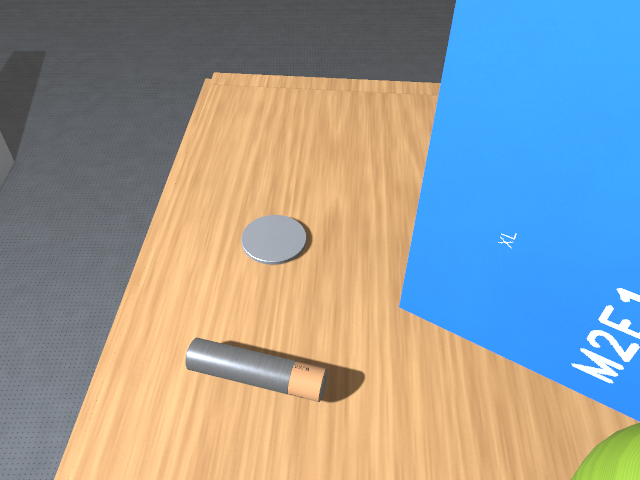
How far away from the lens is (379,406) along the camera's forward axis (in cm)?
18.1

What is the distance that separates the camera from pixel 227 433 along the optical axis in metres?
0.17

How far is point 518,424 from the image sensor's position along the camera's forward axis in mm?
177

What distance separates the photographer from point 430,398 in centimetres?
18.3

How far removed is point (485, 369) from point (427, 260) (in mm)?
42

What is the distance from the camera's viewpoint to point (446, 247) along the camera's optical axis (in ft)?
0.57

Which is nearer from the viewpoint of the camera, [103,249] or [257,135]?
[257,135]

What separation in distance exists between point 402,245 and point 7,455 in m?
1.51

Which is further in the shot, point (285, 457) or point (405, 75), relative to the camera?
point (405, 75)

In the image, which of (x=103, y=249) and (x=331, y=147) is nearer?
(x=331, y=147)

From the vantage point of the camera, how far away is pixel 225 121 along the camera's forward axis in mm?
284

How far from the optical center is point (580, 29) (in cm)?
11.7

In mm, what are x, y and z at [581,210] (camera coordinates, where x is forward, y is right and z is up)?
(142, 64, 7)

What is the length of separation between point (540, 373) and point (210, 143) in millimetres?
173

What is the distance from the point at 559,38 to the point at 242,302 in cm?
13.4

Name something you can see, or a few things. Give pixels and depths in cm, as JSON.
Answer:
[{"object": "battery", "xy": [257, 369], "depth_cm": 17.8}]

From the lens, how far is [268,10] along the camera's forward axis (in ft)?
10.05

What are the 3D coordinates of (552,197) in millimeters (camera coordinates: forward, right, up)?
(145, 58, 11)
